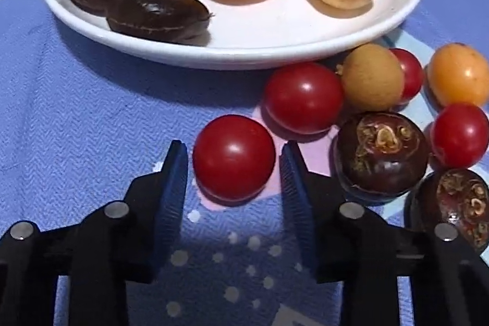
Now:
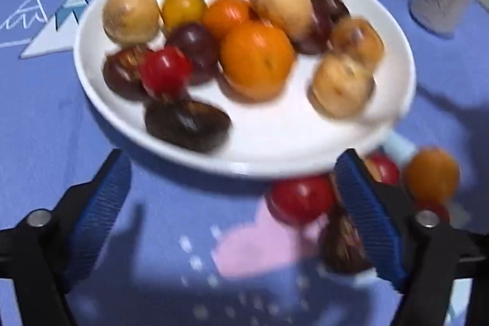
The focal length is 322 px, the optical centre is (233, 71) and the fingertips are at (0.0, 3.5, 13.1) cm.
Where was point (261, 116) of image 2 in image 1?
[248, 11]
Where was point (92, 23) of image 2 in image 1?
out of view
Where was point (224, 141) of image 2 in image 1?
[203, 32]
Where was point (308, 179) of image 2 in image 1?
[309, 68]
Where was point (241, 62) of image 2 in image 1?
out of view
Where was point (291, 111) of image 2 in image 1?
[284, 6]
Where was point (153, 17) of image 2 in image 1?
out of view
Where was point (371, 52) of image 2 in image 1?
out of view
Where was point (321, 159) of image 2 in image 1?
[323, 44]
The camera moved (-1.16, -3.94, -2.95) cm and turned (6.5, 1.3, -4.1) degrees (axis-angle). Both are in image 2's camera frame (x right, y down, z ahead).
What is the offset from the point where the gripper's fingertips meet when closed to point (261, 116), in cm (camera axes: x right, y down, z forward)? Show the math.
Same point in image 1: (248, 11)
Lens distortion: small
Without the rotation = (248, 11) rotated by (-6.5, -1.3, 4.1) degrees = (243, 49)
Disparity in y = 49 − 116 = -67 px
Pixels from centre = 49 − 71 = -22 px
Depth = (focal length × move down − pixels from centre × move ahead) ÷ disparity = (322 × (-3.94) − (-22) × (-2.95)) ÷ (-67) = (-1268.68 − 64.9) ÷ (-67) = -1333.58 ÷ (-67) = 19.9 cm
Right of the camera = (x − centre x) × depth ÷ focal length = (261 − 233) × 19.9 ÷ 322 = 1.7 cm
Down from the camera = (y − centre y) × depth ÷ focal length = (116 − 71) × 19.9 ÷ 322 = 2.8 cm
From the fingertips = (right, down, depth) − fingertips = (1.7, 2.8, 19.9) − (0.0, 3.5, 13.1) = (1.7, -0.7, 6.8) cm
Between the fingers? no
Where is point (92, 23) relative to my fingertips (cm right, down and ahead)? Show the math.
Same point in image 1: out of view, so can't triangulate
Depth ≈ 22.5 cm
Right of the camera ≈ -10.7 cm
Down from the camera ≈ -3.7 cm
From the fingertips = (right, down, depth) − fingertips = (-10.7, -3.7, 22.5) − (0.0, 3.5, 13.1) = (-10.7, -7.2, 9.4) cm
Between the fingers? no
